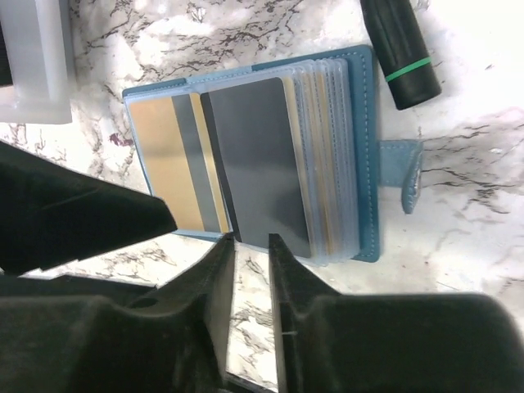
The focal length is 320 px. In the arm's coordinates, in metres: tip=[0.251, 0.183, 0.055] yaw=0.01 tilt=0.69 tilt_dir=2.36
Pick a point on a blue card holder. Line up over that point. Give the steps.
Blue card holder: pixel (386, 163)
Going straight down, the gripper lands at: (272, 223)
Error right in the image ≈ 0.049 m
Error up in the image ≈ 0.034 m
Image right, in the arm's axes = (cos(yaw), sin(yaw)) = (cos(0.01), sin(0.01)) = (1.000, 0.010)
Image up, in the arm's axes = (-sin(yaw), cos(yaw)) = (-0.010, 1.000)
Move = error right × image right + error up × image up = 0.049 × (1.000, 0.010) + 0.034 × (-0.010, 1.000) = (0.049, 0.034) m
New position = tip + move = (0.251, 0.183) + (0.049, 0.034) = (0.300, 0.217) m
Length of the move = √(0.049² + 0.034²) = 0.060 m
Lined up already (within 0.02 m)? 0.060 ≥ 0.02, so no
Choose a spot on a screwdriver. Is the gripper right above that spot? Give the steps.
Screwdriver: pixel (394, 30)
Going straight down, the gripper lands at: (272, 223)
Error right in the image ≈ 0.048 m
Error up in the image ≈ 0.087 m
Image right, in the arm's axes = (cos(yaw), sin(yaw)) = (cos(0.01), sin(0.01)) = (1.000, 0.010)
Image up, in the arm's axes = (-sin(yaw), cos(yaw)) = (-0.010, 1.000)
Move = error right × image right + error up × image up = 0.048 × (1.000, 0.010) + 0.087 × (-0.010, 1.000) = (0.047, 0.087) m
New position = tip + move = (0.251, 0.183) + (0.047, 0.087) = (0.298, 0.270) m
Length of the move = √(0.047² + 0.087²) = 0.099 m
Lined up (within 0.02 m)? 0.099 ≥ 0.02, so no
